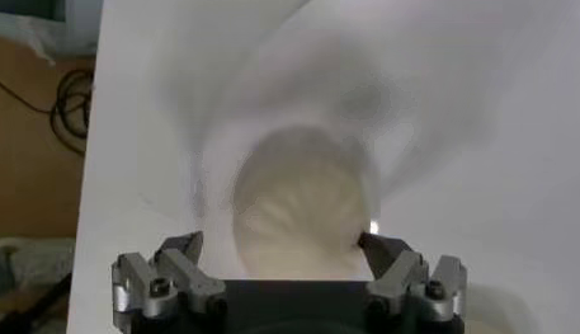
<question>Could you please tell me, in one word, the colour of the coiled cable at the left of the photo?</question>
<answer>Black</answer>
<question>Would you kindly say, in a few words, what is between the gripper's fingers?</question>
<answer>A blurry, pale, rounded object</answer>
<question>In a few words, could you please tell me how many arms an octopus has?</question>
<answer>Eight arms</answer>
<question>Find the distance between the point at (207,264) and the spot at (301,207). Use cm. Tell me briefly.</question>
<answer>~7.7 cm</answer>
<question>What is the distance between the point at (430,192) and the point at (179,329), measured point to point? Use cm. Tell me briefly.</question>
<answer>Looks like 18.1 cm.</answer>
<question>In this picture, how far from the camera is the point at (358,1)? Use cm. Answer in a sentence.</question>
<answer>The camera is 23.2 cm from the point at (358,1).</answer>
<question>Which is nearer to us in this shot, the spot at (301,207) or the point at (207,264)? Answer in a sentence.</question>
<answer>It's the spot at (301,207).</answer>
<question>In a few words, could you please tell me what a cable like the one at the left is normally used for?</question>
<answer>Carrying power or data</answer>
